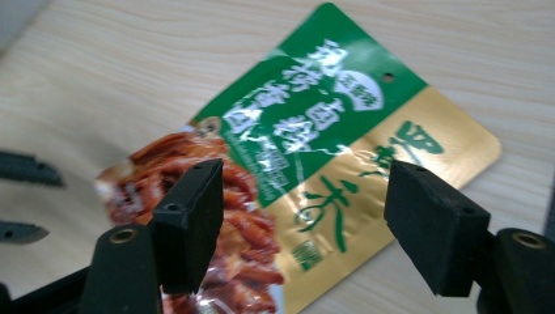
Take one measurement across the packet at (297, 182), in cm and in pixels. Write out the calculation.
True size ≈ 15.5 cm
Endpoints: (226, 89), (360, 264)
Size in pixels = sqrt((360 - 226)^2 + (264 - 89)^2) = 220 px
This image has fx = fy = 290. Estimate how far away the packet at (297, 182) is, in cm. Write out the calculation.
Distance from the camera = focal length * true size / size in pixels = 290 * 15.5 / 220 = 20.4 cm
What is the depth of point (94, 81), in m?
0.277
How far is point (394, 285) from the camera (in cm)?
15.2
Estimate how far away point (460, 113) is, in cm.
17.3
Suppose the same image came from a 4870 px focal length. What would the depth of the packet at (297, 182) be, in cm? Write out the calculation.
Distance from the camera = focal length * true size / size in pixels = 4870 * 15.5 / 220 = 343.1 cm
